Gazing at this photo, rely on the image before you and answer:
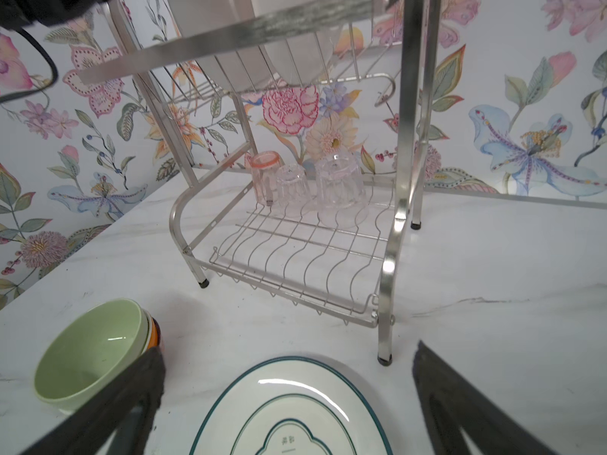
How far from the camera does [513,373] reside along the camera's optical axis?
29.2 centimetres

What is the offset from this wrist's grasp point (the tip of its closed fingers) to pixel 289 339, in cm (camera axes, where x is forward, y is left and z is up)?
(26.0, 1.3, -9.8)

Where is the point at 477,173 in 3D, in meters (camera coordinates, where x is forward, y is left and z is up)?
(0.520, -0.338, 0.100)

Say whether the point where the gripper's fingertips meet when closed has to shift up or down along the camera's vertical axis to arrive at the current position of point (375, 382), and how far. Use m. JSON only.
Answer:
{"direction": "down", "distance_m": 0.119}

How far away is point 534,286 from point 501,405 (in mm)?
159

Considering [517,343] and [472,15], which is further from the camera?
[472,15]

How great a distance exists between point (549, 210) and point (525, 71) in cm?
20.8

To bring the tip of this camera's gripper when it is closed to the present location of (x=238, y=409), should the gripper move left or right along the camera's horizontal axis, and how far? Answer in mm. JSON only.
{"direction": "left", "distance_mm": 71}

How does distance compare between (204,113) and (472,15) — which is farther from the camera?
(204,113)

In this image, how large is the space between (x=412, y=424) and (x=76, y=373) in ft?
1.271

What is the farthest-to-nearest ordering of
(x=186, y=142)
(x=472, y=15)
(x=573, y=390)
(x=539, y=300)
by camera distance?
(x=186, y=142)
(x=472, y=15)
(x=539, y=300)
(x=573, y=390)

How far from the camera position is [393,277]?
0.789 ft

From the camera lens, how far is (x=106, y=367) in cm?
32.4

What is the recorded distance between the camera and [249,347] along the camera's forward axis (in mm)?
358

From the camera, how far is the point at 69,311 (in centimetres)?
46.0

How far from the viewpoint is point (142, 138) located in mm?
747

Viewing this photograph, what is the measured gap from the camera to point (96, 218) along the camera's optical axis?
0.677m

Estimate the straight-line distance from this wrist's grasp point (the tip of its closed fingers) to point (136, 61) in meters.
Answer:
0.232

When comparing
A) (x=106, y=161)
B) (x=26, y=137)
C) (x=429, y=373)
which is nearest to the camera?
(x=429, y=373)

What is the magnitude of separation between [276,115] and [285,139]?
0.061m

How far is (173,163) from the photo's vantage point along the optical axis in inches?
33.66

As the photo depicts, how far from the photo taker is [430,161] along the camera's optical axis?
54.4 cm

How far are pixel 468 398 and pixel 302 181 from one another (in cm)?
37.9

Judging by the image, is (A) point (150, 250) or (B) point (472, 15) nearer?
(B) point (472, 15)

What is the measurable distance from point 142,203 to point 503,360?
2.724 ft

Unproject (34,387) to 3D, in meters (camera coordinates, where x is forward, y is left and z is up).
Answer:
(0.251, 0.278, -0.155)

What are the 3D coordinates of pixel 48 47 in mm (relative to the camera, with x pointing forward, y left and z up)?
(523, 584, 385)
